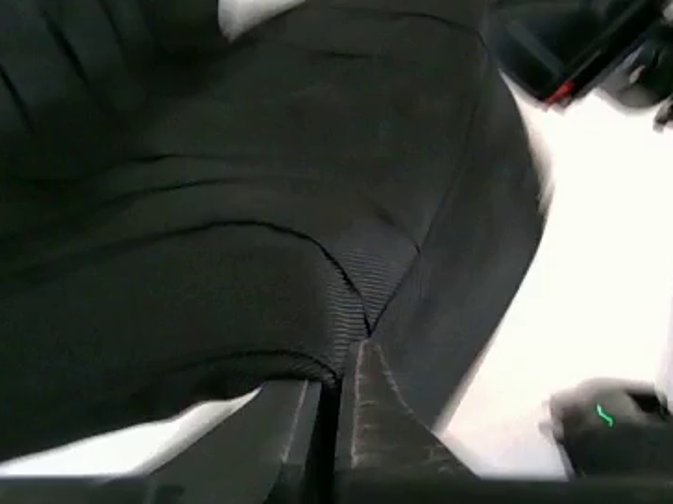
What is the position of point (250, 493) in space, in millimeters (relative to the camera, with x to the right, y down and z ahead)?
(-8, 24, 72)

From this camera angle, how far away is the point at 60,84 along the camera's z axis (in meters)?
0.373

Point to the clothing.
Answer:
(158,250)

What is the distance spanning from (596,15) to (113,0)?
0.272 metres

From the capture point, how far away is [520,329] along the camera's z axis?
0.823m

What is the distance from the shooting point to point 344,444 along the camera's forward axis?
90 mm

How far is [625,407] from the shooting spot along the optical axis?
1.714 feet

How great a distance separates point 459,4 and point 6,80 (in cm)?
23.7

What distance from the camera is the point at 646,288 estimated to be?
0.778m

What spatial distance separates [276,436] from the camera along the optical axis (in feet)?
0.302

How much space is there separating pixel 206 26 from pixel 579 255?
49.1 centimetres

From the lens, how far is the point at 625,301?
2.578 feet

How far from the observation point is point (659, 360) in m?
0.776

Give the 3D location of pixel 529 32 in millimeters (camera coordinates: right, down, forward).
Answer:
(112, -127, 418)
